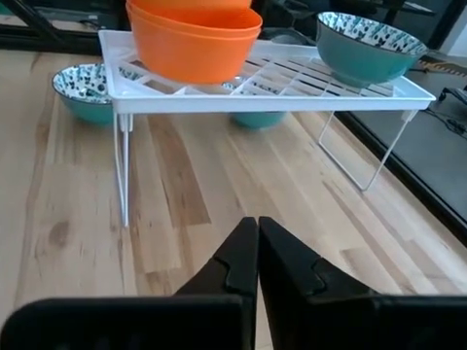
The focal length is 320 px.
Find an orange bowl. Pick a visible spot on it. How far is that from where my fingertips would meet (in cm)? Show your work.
Where the fingertips would meet: at (260, 230), depth ~ 10.9 cm
Orange bowl: at (192, 58), depth ~ 25.2 cm
Forward = object depth - fingertip depth = 25.2 - 10.9 = 14.3 cm
Right of the fingertips ~ -4.1 cm
Down from the fingertips ~ -11.3 cm
Straight-line distance = sqrt(forward**2 + right**2 + down**2) = sqrt(14.3**2 + (-4.1)**2 + (-11.3)**2) = 18.7 cm
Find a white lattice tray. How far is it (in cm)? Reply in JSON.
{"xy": [283, 82], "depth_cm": 32.6}
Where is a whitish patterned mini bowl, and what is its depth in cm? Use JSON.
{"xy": [80, 82], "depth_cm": 46.2}
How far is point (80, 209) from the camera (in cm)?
33.5
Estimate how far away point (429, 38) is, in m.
4.149
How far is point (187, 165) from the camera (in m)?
0.423
